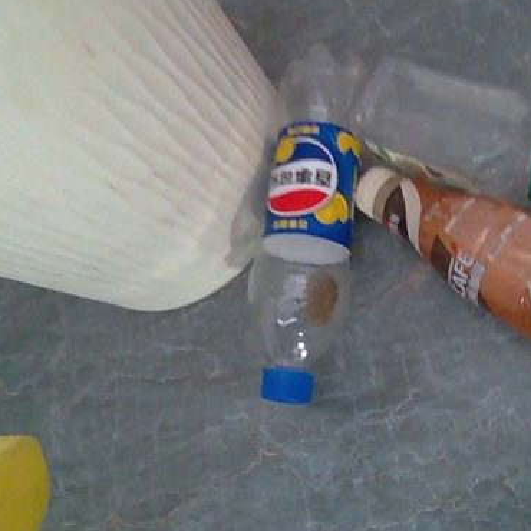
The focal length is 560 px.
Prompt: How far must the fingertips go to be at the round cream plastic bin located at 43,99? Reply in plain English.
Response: About 0.207 metres.

